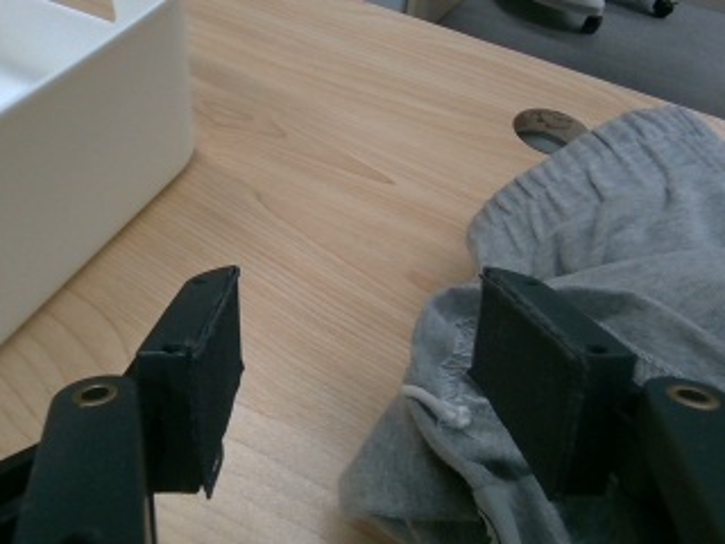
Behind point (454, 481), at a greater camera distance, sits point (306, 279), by 10.1 cm.
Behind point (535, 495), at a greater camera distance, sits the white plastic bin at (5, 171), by 2.8 cm.
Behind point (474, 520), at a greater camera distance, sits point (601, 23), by 163.1 cm.
